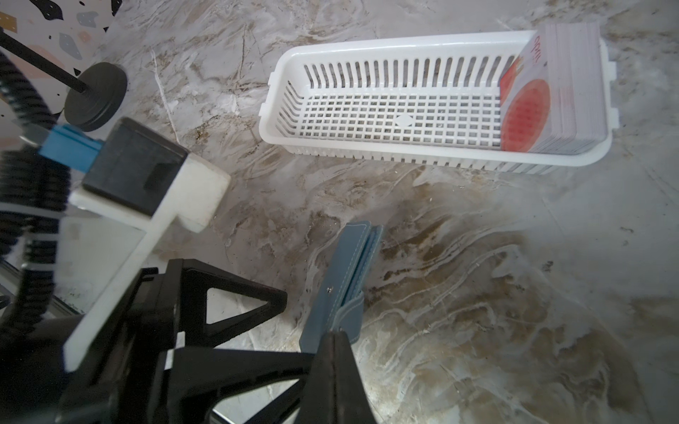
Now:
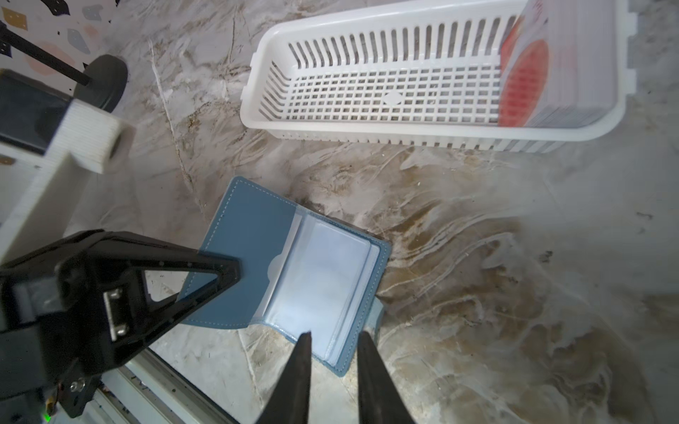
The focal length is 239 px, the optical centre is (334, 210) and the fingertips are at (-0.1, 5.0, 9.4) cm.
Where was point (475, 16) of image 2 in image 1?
[480, 54]
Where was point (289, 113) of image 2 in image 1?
[302, 130]
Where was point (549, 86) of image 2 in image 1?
[551, 119]
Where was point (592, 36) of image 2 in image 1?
[585, 80]
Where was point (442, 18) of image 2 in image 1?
[451, 53]
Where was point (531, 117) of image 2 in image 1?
[535, 144]
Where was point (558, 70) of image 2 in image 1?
[559, 106]
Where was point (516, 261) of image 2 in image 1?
[522, 270]
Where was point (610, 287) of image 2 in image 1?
[603, 292]
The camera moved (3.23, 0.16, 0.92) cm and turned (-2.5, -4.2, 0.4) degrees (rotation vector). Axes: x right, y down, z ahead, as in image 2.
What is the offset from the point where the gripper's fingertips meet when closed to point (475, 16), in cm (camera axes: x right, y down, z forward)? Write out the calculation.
Same point in image 1: (480, 54)
Lens distortion: small
Without the rotation = (480, 54) rotated by (2.5, 4.2, -0.4) degrees = (509, 29)
Shift in x = 509 − 475 = 34 px
Pixels from centre = 509 − 334 = 175 px
Depth = (focal length × move right − pixels from centre × move ahead) / shift = (239 × 3.23 − 175 × 0.92) / 34 = (771.97 − 161) / 34 = 610.97 / 34 = 18.0 cm
Right of the camera ≈ 10.7 cm
Down from the camera ≈ -13.7 cm
Offset = (right, down, depth) − fingertips = (10.7, -13.7, 18.0) − (-0.1, 5.0, 9.4) = (10.8, -18.7, 8.6) cm
If I closed now, would that point be between the fingertips? no
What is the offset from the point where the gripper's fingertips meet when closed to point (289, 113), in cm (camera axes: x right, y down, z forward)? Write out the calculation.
Same point in image 1: (302, 130)
Lens distortion: small
Without the rotation = (302, 130) rotated by (2.5, 4.2, -0.4) degrees = (319, 119)
Shift in x = 319 − 289 = 30 px
Pixels from centre = 319 − 334 = -15 px
Depth = (focal length × move right − pixels from centre × move ahead) / shift = (239 × 3.23 − (-15) × 0.92) / 30 = (771.97 − (-13.8)) / 30 = 785.77 / 30 = 26.2 cm
Right of the camera ≈ -5.0 cm
Down from the camera ≈ -9.9 cm
Offset = (right, down, depth) − fingertips = (-5.0, -9.9, 26.2) − (-0.1, 5.0, 9.4) = (-4.9, -14.9, 16.8) cm
If I closed now, would that point be between the fingertips? no
